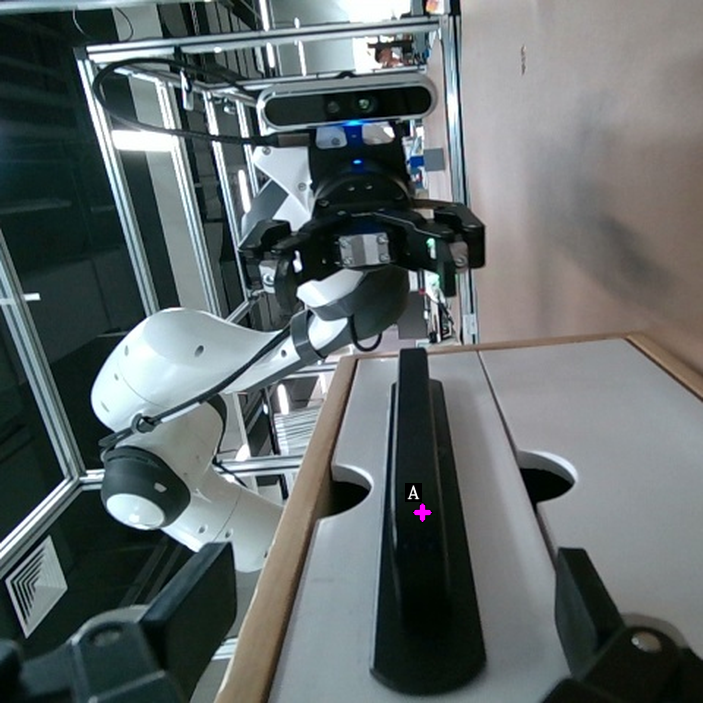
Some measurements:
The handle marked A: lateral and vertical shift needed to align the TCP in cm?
Right: 0.7 cm, up: 1.5 cm.
